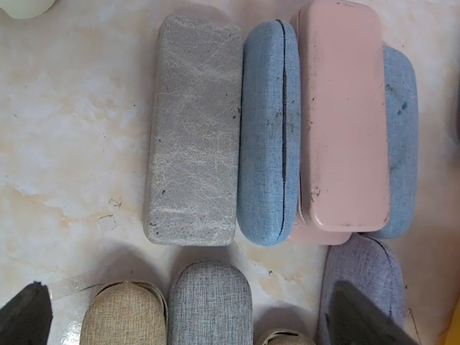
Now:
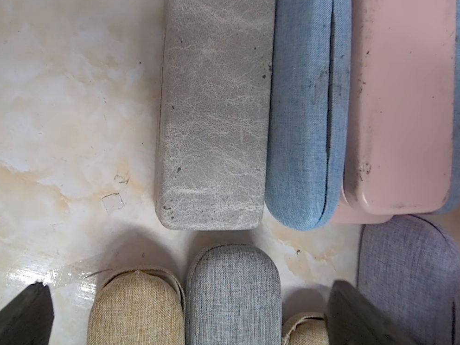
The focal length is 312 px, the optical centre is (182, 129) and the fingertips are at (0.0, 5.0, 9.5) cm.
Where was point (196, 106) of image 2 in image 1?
[178, 140]
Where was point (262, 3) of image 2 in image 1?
[232, 59]
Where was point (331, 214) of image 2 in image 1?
[290, 230]
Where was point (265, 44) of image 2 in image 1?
[234, 91]
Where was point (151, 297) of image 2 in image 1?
[137, 303]
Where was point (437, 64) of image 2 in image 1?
[371, 109]
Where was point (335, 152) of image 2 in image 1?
[290, 178]
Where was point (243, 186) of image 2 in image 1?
[217, 207]
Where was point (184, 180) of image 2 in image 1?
[167, 201]
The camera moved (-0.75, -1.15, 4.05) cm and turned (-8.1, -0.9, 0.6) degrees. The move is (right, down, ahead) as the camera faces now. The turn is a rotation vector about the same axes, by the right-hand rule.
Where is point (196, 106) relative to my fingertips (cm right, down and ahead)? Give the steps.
In image 1: (178, 140)
Lens distortion: small
With the camera's turn undone = (178, 140) rotated by (8.1, 0.9, -0.6) degrees = (183, 96)
Parallax in x = 183 - 196 = -13 px
Pixels from centre = 183 - 182 = 1 px
Depth = (focal length × move right - pixels from centre × move ahead) / parallax = (312 × (-0.75) - 1 × 4.05) / (-13) = (-234 - 4.05) / (-13) = -238.05 / (-13) = 18.3 cm
Right of the camera = (x - centre x) × depth / focal length = (196 - 182) × 18.3 / 312 = 0.8 cm
Down from the camera = (y - centre y) × depth / focal length = (106 - 129) × 18.3 / 312 = -1.3 cm
Offset = (right, down, depth) - fingertips = (0.8, -1.3, 18.3) - (0.0, 5.0, 9.5) = (0.8, -6.3, 8.8) cm
If I closed now, would that point be between the fingertips? no
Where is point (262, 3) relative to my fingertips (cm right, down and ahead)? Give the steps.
In image 1: (232, 59)
Lens distortion: small
With the camera's turn undone = (232, 59) rotated by (8.1, 0.9, -0.6) degrees = (238, 10)
Parallax in x = 238 - 262 = -24 px
Pixels from centre = 238 - 182 = 56 px
Depth = (focal length × move right - pixels from centre × move ahead) / parallax = (312 × (-0.75) - 56 × 4.05) / (-24) = (-234 - 226.8) / (-24) = -460.8 / (-24) = 19.2 cm
Right of the camera ≈ 4.9 cm
Down from the camera ≈ -7.3 cm
Offset = (right, down, depth) - fingertips = (4.9, -7.3, 19.2) - (0.0, 5.0, 9.5) = (4.9, -12.3, 9.7) cm
If I closed now, would that point be between the fingertips? no
